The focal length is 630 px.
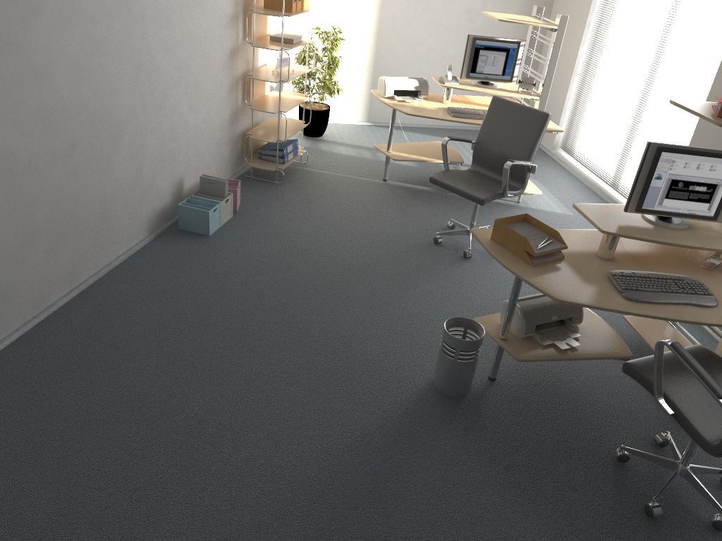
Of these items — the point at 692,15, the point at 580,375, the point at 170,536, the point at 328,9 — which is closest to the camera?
the point at 170,536

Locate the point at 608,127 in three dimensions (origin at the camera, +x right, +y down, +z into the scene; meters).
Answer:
(2.38, -1.38, 6.02)

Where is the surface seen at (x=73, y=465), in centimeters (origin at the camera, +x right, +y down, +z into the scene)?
(-121, 82, 263)

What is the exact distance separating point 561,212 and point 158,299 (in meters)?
3.58

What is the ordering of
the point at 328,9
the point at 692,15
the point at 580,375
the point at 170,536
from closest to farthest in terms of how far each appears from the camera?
1. the point at 170,536
2. the point at 580,375
3. the point at 692,15
4. the point at 328,9

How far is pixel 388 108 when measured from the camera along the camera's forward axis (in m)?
7.20

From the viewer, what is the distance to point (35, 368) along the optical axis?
3.11m

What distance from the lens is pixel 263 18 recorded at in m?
5.15

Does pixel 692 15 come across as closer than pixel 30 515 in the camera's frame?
No

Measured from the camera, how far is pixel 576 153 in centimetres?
658

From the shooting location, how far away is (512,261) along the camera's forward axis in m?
3.06

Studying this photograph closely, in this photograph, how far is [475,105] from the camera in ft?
18.4

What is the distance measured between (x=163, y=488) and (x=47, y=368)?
1020 mm

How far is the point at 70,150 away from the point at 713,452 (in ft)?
11.1

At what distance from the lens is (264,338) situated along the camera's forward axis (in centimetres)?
352

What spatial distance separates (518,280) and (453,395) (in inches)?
27.2

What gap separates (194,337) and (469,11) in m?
5.08

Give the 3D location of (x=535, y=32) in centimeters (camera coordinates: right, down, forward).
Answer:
(156, -213, 560)

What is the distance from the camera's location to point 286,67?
5.44 meters

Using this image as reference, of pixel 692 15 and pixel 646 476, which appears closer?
pixel 646 476

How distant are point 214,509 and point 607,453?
1852mm

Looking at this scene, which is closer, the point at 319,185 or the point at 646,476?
the point at 646,476

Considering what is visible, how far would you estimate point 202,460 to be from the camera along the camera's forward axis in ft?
8.93
